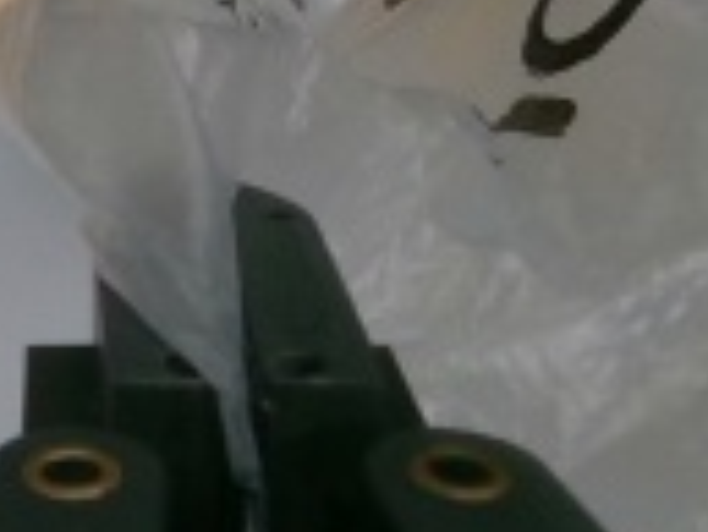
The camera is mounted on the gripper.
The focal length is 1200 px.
Is point (381, 457) nearer to the point the photo was taken from than point (238, 238)? Write 1 for yes and 0 for no.

1

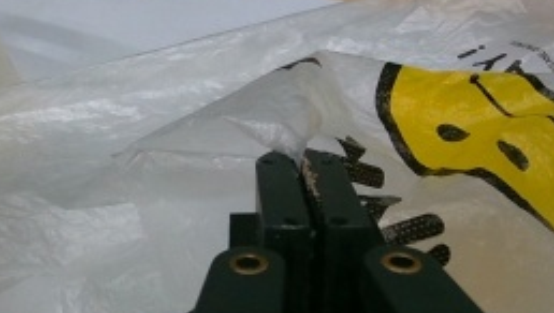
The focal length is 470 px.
Is point (33, 202) nearer to the point the photo was taken from than point (434, 202)? Write 1 for yes and 0 for no.

0

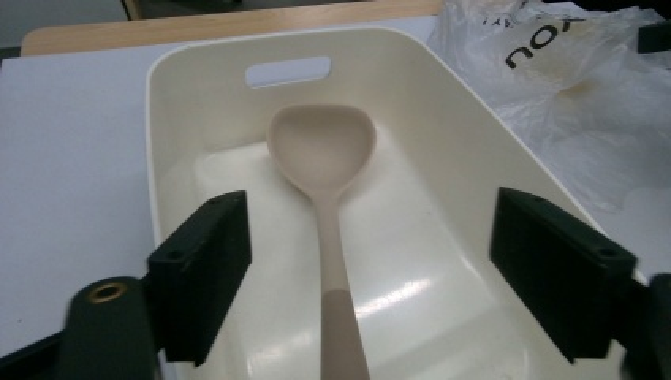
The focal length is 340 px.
Is point (160, 271) nearer to the point the photo was taken from than point (317, 198)? Write 1 for yes and 0 for no.

1

